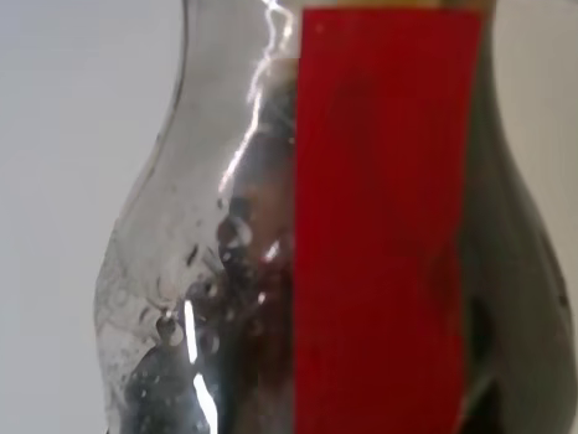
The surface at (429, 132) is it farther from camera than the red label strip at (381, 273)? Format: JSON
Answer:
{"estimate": true}
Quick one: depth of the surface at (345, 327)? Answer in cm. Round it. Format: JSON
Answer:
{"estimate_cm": 7}
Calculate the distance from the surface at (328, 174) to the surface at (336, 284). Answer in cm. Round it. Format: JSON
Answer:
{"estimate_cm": 2}
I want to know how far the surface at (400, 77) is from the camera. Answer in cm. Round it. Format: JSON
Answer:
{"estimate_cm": 10}
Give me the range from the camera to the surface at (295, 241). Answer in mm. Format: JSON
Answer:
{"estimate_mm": 91}
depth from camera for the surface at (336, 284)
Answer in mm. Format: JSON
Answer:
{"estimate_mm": 80}
